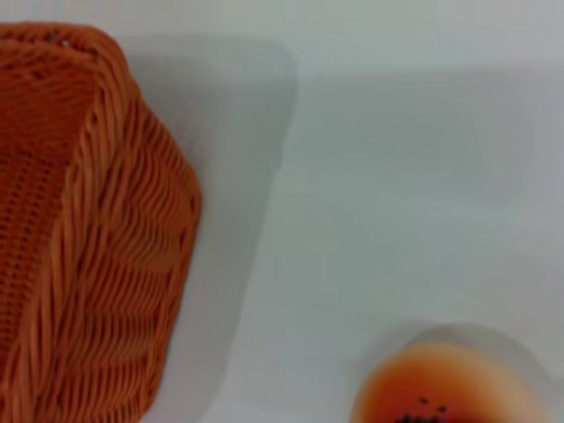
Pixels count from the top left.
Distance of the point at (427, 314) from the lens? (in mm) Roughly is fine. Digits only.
240
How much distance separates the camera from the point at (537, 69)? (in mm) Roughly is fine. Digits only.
237
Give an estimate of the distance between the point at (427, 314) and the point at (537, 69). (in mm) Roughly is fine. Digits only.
118
